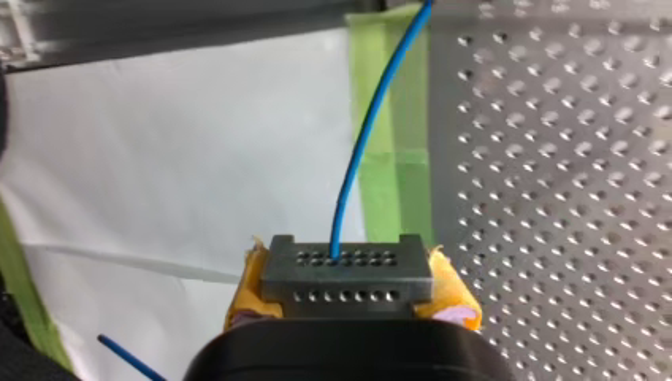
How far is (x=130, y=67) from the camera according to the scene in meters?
0.37

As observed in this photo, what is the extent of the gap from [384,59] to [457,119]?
61 mm

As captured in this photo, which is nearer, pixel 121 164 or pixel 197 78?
pixel 197 78

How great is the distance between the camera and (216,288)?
0.43m

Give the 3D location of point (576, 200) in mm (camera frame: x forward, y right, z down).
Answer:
(306, 152, -2)

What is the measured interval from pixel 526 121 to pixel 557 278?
0.11 metres

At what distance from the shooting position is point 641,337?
330 mm

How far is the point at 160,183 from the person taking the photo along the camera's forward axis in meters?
0.41

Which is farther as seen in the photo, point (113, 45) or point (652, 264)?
point (113, 45)

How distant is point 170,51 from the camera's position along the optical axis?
354mm

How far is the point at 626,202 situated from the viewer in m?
0.30

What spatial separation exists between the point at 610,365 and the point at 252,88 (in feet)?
1.07

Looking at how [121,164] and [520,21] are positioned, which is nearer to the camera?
[520,21]

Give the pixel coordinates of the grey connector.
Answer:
(344,267)

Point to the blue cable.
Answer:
(365, 134)

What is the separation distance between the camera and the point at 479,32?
28.4cm

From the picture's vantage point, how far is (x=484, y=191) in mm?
321

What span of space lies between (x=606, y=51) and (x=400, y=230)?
17.0cm

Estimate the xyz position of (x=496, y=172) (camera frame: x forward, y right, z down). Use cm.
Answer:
(31.4, 10.4, -2.1)
